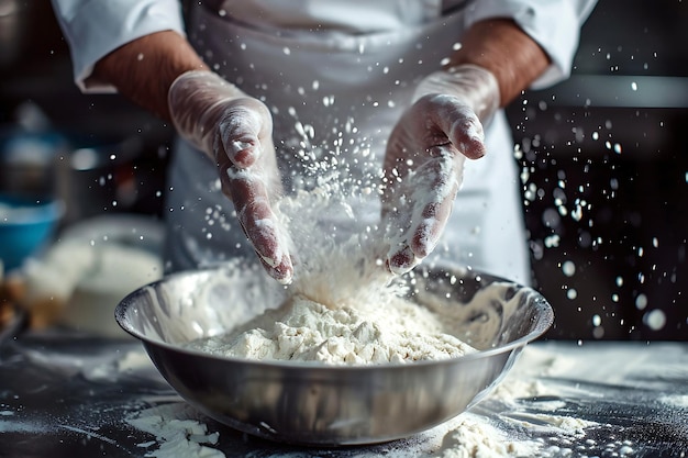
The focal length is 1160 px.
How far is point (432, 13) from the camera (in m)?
1.218
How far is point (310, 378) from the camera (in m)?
0.820
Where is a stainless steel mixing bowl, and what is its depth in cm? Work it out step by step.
Location: (330, 387)
Edges: (148, 354), (541, 334)
Size in the image = sqrt((541 - 148)**2 + (354 - 334)**2) = 394 px
True size ~ 29.0 cm
Depth = focal length * true size / size in the image = 1160 * 29.0 / 394 = 85.4 cm
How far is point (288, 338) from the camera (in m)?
0.898
